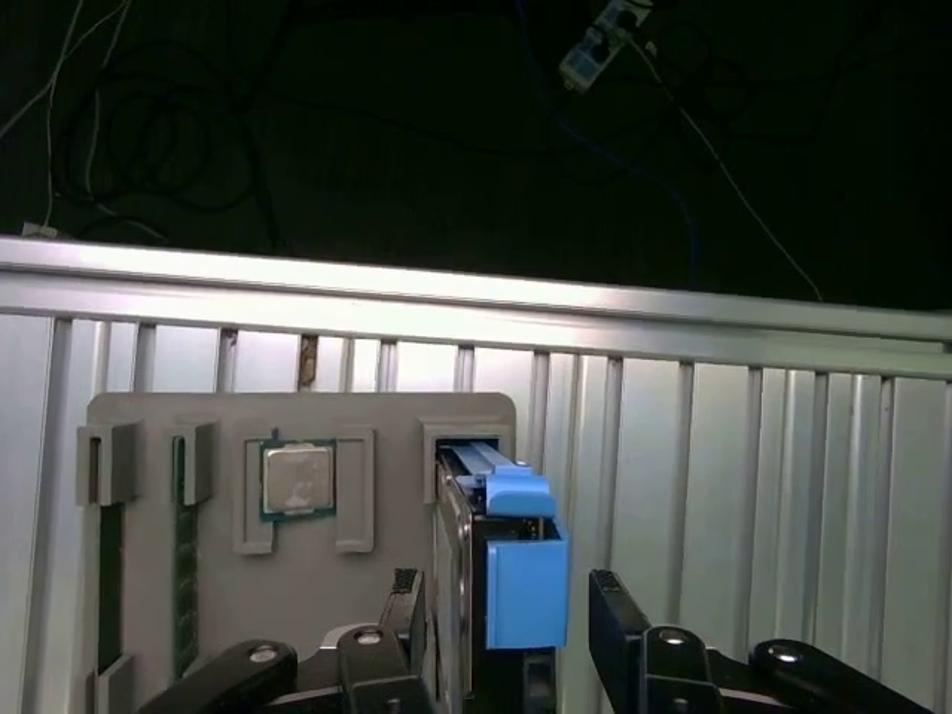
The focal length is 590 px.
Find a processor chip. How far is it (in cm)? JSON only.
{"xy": [295, 467], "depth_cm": 27.9}
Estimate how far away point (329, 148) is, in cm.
114.1
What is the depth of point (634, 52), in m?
1.206
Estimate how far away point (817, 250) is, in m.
1.247
